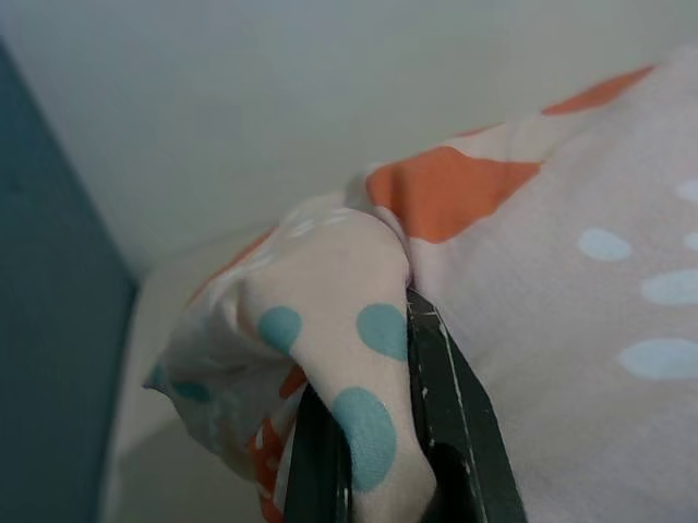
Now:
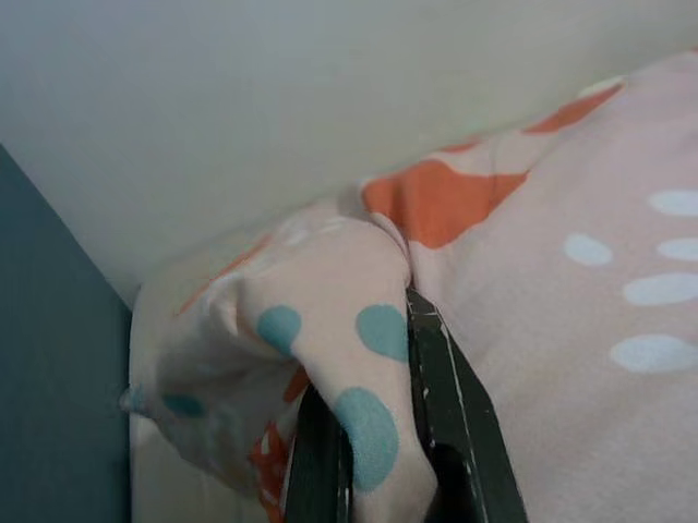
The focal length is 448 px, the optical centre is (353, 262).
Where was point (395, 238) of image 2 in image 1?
moved
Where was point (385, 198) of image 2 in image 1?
moved
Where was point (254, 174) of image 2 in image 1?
[236, 166]
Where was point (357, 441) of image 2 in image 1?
moved
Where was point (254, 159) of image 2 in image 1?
[236, 151]
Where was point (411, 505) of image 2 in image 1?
on the gripper
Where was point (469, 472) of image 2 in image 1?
on the gripper
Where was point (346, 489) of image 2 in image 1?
on the gripper
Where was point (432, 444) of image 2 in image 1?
on the gripper
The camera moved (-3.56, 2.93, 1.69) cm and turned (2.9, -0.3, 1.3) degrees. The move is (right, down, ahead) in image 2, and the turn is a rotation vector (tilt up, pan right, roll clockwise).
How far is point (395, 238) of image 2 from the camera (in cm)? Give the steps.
Same point in image 1: it moved, so can't triangulate
Depth ≈ 9.9 cm
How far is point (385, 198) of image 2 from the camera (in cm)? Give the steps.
Same point in image 1: it moved, so can't triangulate
Depth ≈ 11.3 cm
